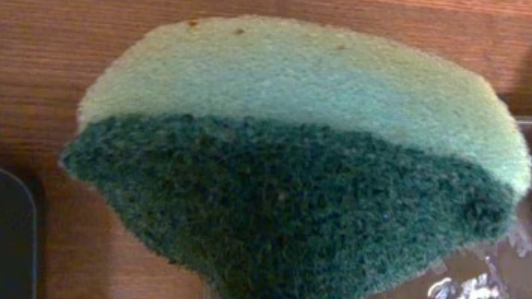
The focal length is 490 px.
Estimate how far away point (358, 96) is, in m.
0.065
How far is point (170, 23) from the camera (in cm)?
29.2
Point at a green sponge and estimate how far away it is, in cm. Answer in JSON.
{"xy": [301, 154], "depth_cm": 6.2}
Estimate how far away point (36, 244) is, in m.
0.284
